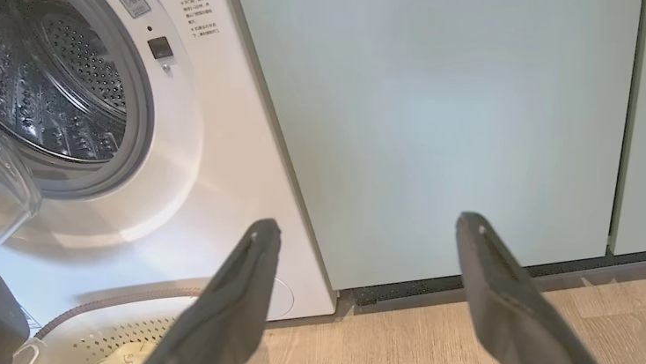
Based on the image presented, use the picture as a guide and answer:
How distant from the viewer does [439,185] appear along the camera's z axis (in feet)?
1.83

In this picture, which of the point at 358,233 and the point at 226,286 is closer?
the point at 226,286

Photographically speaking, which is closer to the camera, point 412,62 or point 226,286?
point 226,286

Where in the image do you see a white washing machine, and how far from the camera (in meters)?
(222,147), 0.559 meters

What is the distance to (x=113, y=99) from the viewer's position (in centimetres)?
57.8

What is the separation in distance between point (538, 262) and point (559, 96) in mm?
268

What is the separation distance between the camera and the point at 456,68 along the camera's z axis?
0.47 meters

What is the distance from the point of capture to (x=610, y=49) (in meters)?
0.44

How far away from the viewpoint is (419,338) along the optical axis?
674mm

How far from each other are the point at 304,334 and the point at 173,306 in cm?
21.2

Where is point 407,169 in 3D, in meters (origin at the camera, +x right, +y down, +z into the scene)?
(0.109, -0.016, 0.550)

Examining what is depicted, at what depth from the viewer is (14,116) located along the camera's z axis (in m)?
0.62

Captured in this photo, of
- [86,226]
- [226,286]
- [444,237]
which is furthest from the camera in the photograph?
[86,226]

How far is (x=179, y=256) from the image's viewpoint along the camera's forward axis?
0.68 m

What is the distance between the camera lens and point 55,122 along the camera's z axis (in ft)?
2.02

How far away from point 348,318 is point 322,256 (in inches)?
6.30

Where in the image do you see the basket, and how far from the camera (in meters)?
[107, 337], 0.726 meters

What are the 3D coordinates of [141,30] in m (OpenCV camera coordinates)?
(-0.205, -0.172, 0.505)

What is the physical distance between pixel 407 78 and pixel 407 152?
9.6 cm

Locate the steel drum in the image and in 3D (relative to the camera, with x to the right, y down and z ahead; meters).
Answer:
(37, 70), at (-0.364, -0.143, 0.578)
